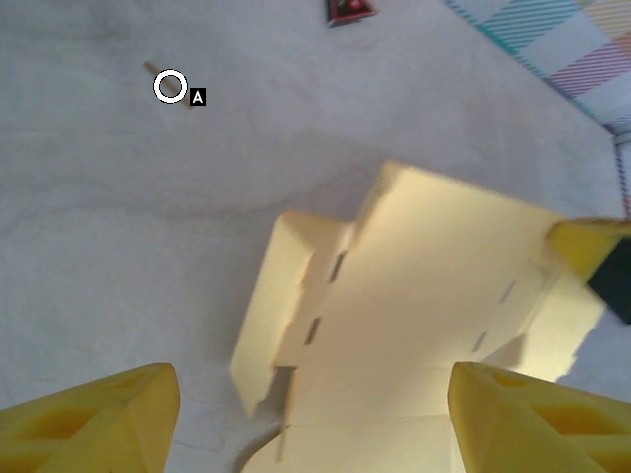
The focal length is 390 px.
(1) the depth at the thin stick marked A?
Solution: I'd say 26 centimeters.
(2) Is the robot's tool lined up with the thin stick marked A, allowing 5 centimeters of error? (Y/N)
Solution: N
